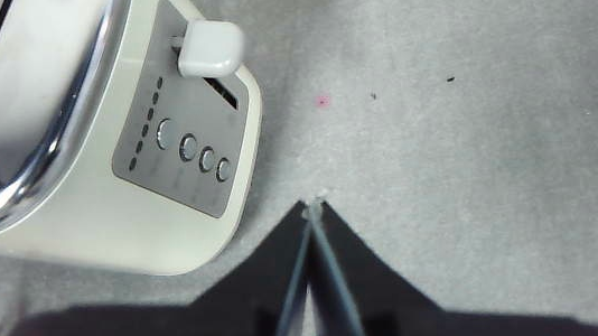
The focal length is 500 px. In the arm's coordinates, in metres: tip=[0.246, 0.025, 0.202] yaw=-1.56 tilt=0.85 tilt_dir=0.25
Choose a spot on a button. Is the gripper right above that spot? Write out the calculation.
Button: pixel (211, 48)
Going straight down, the gripper lands at: (400, 291)
Offset right in the image: about -0.066 m
Offset up in the image: about 0.093 m
Image right, in the arm's axes = (cos(yaw), sin(yaw)) = (cos(-1.56), sin(-1.56)) = (0.011, -1.000)
Image up, in the arm's axes = (-sin(yaw), cos(yaw)) = (1.000, 0.011)
Move = offset right * image right + offset up * image up = -0.066 * (0.011, -1.000) + 0.093 * (1.000, 0.011) = (0.092, 0.067) m
Target = tip + move = (0.246, 0.025) + (0.092, 0.067) = (0.338, 0.092) m
Length of the move = sqrt(0.092^2 + 0.067^2) = 0.114 m
Lined up (within 0.02 m)? 0.114 >= 0.02, so no
